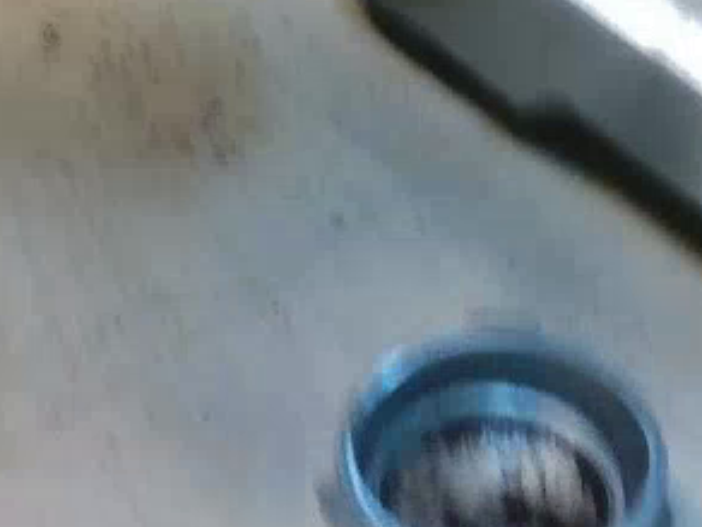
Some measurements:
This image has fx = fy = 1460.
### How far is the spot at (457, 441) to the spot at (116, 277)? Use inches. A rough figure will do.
around 4 in

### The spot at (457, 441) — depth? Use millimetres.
around 290 mm

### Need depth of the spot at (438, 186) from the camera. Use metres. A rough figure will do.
around 0.36 m

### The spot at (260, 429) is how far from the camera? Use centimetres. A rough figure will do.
around 32 cm

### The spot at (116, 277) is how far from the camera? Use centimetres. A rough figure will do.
around 34 cm

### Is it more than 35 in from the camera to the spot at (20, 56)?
no

